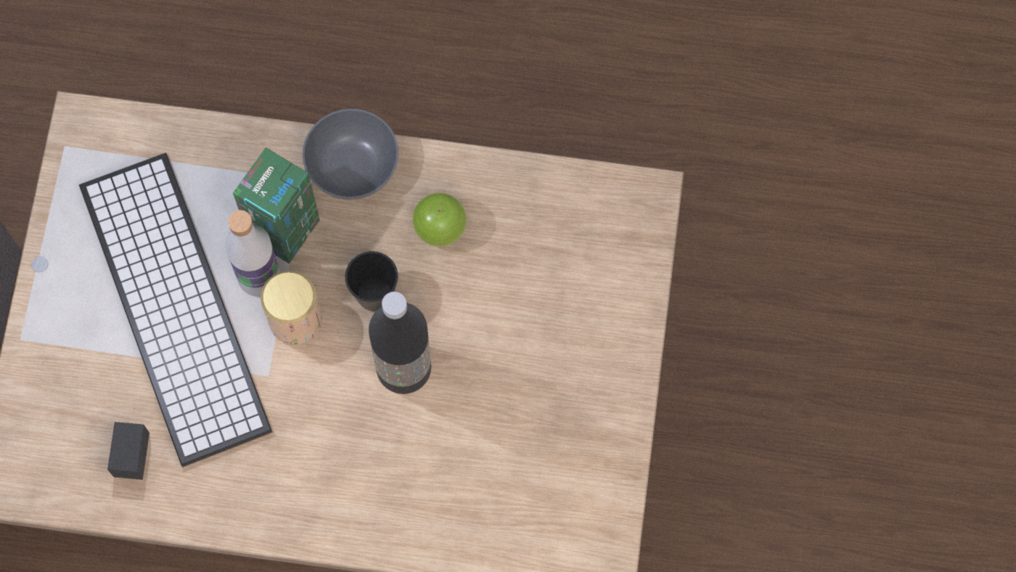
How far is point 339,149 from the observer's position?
289.9 cm

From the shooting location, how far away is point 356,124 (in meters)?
2.890

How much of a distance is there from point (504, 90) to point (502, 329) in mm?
1116

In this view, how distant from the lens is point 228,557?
11.772 feet

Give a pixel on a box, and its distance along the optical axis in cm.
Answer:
(128, 451), 272.0 cm

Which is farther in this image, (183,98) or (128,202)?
(183,98)

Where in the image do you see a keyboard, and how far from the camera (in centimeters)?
[175,310], 281.6 centimeters

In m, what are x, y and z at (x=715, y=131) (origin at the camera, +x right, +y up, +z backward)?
(0.388, 0.290, -3.837)

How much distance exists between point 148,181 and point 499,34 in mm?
1181

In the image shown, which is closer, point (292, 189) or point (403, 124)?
point (292, 189)

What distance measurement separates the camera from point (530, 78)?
3.865m

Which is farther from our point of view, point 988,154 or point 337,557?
point 988,154

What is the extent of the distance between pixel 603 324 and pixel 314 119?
117.9cm

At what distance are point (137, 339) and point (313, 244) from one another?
0.275 m

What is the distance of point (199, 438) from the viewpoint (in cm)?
276.2

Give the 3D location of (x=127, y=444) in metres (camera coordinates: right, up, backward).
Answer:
(-0.506, -0.211, -2.722)

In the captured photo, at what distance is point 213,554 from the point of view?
358.9 centimetres

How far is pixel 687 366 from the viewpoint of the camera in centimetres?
370.0

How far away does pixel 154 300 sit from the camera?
2.817m
